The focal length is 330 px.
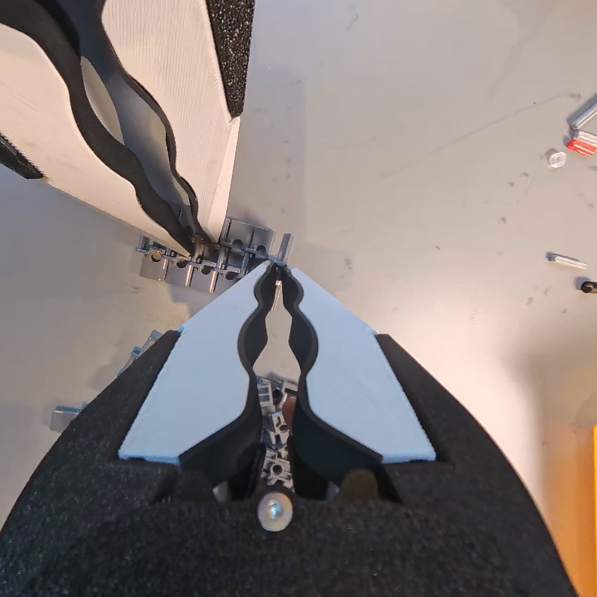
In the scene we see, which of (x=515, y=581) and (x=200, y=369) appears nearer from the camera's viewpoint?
(x=515, y=581)

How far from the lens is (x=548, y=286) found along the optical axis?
211mm

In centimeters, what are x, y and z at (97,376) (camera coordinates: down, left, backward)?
(4.0, 10.2, -15.8)

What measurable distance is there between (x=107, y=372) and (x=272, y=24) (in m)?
0.185

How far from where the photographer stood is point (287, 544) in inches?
1.91

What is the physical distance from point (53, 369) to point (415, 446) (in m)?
0.168

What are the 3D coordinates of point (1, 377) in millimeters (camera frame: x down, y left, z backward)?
(38, 144, -148)

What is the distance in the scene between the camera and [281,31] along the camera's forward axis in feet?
0.499

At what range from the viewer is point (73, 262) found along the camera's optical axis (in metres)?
0.147

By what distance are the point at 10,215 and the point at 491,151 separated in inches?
9.57

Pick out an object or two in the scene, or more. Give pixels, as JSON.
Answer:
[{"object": "chain", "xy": [214, 260]}]

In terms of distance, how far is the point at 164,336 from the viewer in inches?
3.58

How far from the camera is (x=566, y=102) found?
7.56 inches

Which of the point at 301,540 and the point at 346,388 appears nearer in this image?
the point at 301,540

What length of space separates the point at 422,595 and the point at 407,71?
0.201 metres

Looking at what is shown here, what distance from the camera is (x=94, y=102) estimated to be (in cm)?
11.6

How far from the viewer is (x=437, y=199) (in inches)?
7.28

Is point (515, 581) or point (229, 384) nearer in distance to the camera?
point (515, 581)
